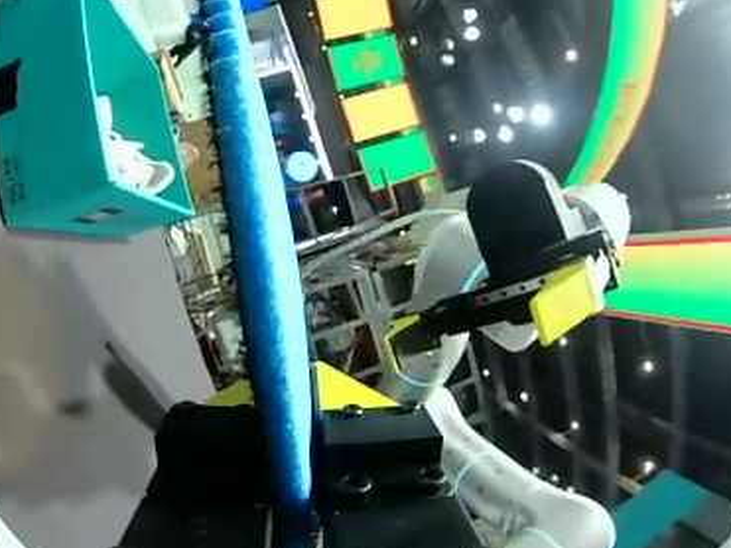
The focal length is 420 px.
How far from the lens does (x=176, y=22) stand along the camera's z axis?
14.271 feet

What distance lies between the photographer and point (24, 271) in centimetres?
33.2

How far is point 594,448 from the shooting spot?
19.345 feet

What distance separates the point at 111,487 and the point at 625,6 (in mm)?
4729

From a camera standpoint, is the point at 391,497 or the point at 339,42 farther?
the point at 339,42

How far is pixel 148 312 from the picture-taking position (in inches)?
27.04

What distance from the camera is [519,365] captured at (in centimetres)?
749.5

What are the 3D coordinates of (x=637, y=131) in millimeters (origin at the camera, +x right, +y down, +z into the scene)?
(3509, -1615, 4230)

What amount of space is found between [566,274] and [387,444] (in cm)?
14.0

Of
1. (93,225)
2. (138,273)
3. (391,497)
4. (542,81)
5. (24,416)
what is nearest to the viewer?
(391,497)

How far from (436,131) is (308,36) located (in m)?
2.843

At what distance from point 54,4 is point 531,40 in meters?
5.951

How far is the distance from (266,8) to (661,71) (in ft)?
20.318

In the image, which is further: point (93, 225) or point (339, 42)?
point (339, 42)

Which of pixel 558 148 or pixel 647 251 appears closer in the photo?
pixel 647 251

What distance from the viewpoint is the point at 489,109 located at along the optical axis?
20.121 ft

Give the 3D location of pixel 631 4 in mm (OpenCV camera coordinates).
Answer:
(2718, -2415, 2799)

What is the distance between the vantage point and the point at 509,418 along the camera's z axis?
7768mm

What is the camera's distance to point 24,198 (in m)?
0.309

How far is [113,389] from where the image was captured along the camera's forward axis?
1.516 ft

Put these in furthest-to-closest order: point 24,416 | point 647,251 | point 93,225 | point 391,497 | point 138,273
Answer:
1. point 647,251
2. point 138,273
3. point 93,225
4. point 24,416
5. point 391,497

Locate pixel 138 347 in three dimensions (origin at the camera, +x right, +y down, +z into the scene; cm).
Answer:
(-35.7, 13.0, 59.4)

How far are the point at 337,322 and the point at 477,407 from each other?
1.074m
